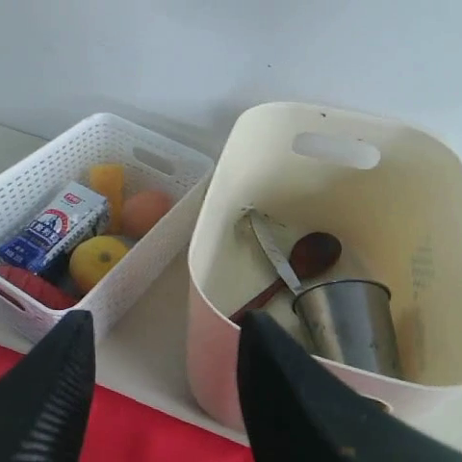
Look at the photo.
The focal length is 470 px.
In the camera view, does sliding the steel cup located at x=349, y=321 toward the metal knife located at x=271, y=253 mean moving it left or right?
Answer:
left
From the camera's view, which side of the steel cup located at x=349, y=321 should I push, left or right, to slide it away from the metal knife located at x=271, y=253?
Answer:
left
